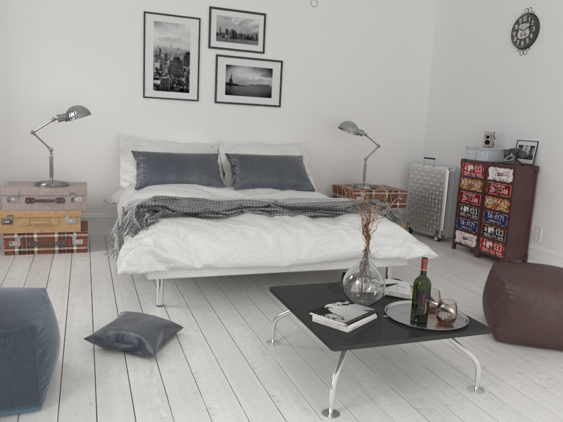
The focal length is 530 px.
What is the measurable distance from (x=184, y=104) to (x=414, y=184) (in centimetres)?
270

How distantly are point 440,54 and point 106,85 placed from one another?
3701mm

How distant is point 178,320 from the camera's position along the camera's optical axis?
3.20 meters

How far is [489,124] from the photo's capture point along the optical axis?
17.7ft

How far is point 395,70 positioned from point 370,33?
1.70ft

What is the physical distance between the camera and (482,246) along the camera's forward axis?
5091 mm

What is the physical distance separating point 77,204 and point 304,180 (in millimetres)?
2089

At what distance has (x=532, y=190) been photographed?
15.7 ft

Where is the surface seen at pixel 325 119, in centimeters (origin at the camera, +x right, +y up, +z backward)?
(49, 103, -595)

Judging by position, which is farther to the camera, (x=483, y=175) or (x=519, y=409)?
(x=483, y=175)

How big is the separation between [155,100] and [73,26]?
967mm

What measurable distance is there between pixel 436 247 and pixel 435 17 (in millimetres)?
2744

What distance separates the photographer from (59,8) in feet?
16.0

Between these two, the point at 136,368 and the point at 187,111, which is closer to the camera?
the point at 136,368

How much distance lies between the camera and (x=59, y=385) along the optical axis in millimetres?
2377

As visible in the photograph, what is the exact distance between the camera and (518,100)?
5.01 m

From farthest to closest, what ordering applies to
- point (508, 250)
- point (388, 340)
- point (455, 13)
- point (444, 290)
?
1. point (455, 13)
2. point (508, 250)
3. point (444, 290)
4. point (388, 340)

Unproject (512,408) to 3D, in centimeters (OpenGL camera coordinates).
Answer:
(103, -88, -235)

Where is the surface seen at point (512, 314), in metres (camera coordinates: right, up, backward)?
(1.31, -0.59, -3.01)

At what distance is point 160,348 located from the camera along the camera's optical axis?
276 centimetres

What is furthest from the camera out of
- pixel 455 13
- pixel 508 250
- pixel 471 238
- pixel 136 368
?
pixel 455 13

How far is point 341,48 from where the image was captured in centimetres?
587

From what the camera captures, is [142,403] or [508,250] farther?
[508,250]
